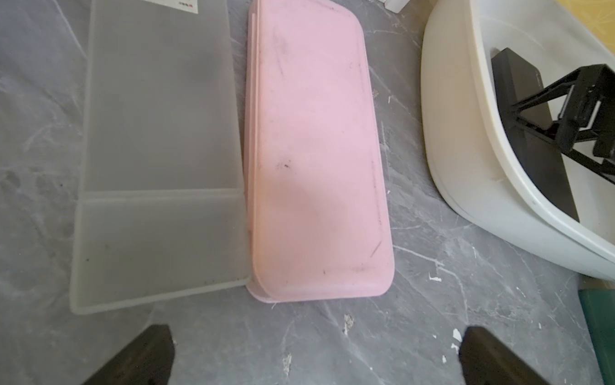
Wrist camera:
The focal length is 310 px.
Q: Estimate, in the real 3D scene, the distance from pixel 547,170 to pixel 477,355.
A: 30 centimetres
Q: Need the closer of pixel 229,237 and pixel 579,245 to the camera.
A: pixel 229,237
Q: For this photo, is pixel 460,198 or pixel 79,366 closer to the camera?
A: pixel 79,366
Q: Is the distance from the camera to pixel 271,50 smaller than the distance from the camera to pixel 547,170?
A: yes
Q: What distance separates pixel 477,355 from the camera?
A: 9 centimetres
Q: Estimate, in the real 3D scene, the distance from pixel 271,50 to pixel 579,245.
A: 25 centimetres
